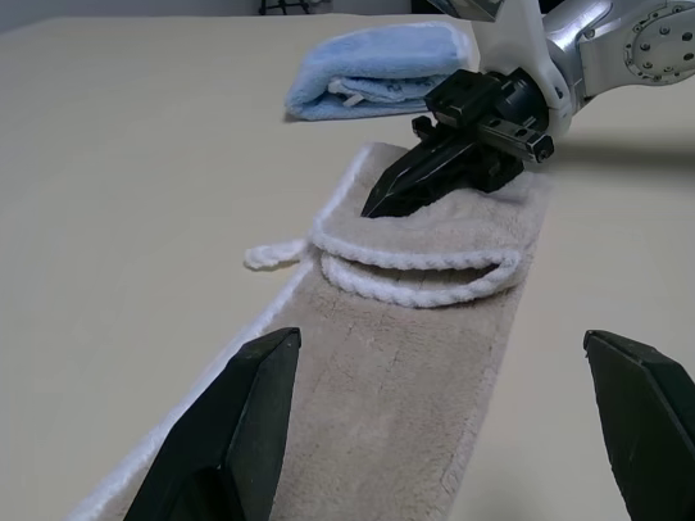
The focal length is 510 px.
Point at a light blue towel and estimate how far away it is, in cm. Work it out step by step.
Pixel: (367, 72)
Edge pixels: (296, 78), (468, 63)
Size in pixels = sqrt((468 - 296)**2 + (78 - 63)**2) = 173 px
True size ~ 15.8 cm
Distance from the camera = focal length * true size / size in pixels = 510 * 15.8 / 173 = 46.6 cm
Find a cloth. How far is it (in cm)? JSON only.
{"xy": [393, 380], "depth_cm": 22.2}
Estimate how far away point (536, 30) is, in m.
0.28
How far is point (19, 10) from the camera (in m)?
0.92
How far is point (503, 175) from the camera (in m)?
0.32
